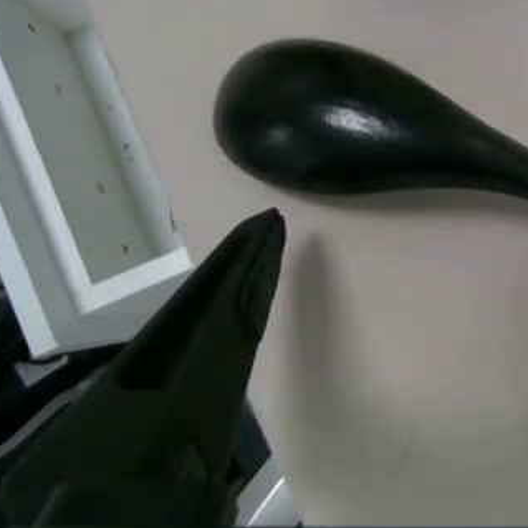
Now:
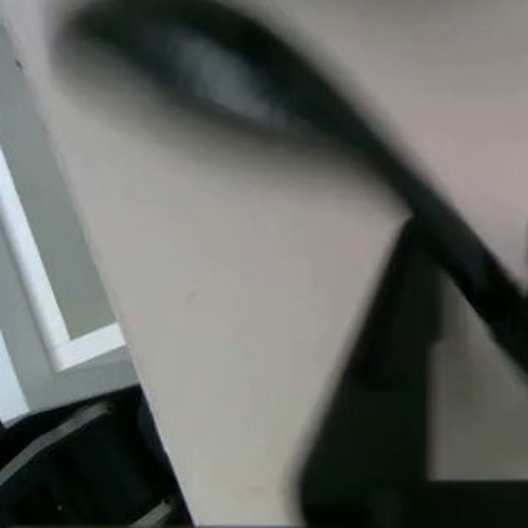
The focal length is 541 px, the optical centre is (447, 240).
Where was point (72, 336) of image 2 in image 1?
[93, 281]
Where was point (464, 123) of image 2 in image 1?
[450, 20]
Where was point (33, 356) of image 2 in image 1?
[59, 299]
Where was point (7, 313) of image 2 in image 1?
[34, 258]
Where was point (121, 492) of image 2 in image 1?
hidden
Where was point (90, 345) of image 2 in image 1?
[111, 289]
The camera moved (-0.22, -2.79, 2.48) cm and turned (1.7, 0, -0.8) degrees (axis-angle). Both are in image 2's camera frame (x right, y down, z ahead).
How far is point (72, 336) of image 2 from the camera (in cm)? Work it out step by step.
In image 1: (93, 281)
Lens distortion: small
Corrected for the turn = (93, 281) rotated by (-1.7, 0, 0.8) degrees = (91, 292)
Disparity in y = 292 - 336 = -44 px
Pixels from centre = 292 - 240 = 52 px
Depth = (focal length * move down - pixels from centre * move ahead) / disparity = (541 * (-2.79) - 52 * 2.48) / (-44) = (-1509.39 - 128.96) / (-44) = -1638.35 / (-44) = 37.2 cm
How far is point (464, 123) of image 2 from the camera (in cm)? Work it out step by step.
In image 1: (450, 20)
Lens distortion: small
Corrected for the turn = (450, 20) rotated by (-1.7, 0, 0.8) degrees = (453, 39)
Disparity in y = 39 - 123 = -84 px
Pixels from centre = 39 - 240 = -201 px
Depth = (focal length * move down - pixels from centre * move ahead) / disparity = (541 * (-2.79) - (-201) * 2.48) / (-84) = (-1509.39 - (-498.48)) / (-84) = -1010.91 / (-84) = 12.0 cm
